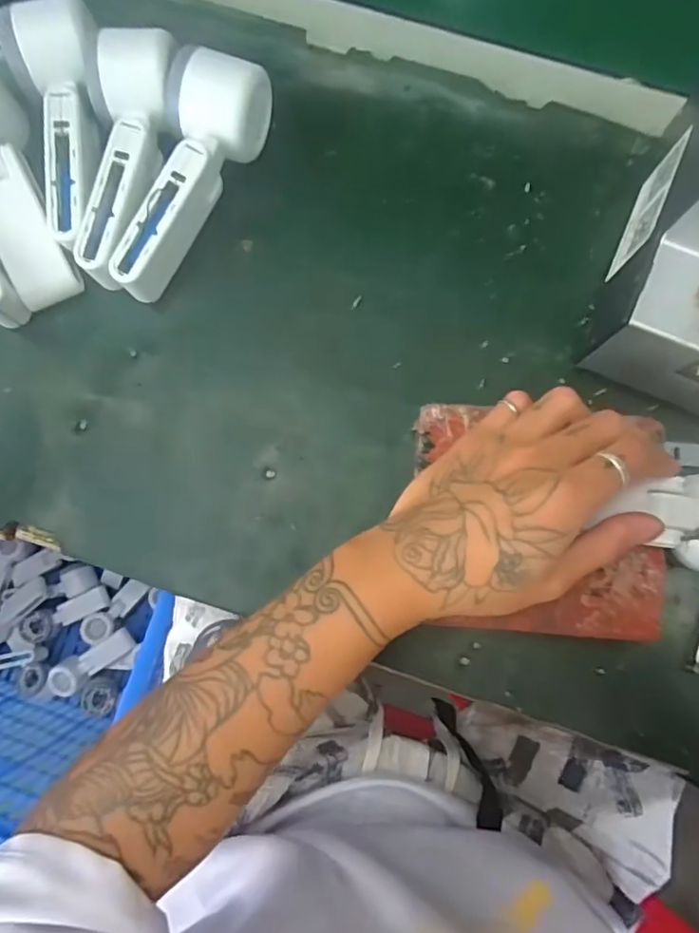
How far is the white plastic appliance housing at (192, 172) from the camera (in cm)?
37.9
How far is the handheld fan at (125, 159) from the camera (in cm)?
37.9
